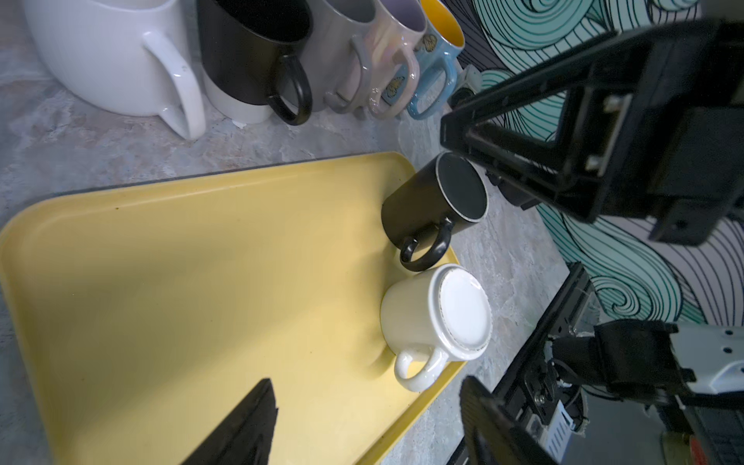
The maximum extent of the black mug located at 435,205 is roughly 12.1cm.
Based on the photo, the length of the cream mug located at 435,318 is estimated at 10.7cm.
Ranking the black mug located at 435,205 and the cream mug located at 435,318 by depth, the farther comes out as the black mug.
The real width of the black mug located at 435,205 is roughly 7.5cm.
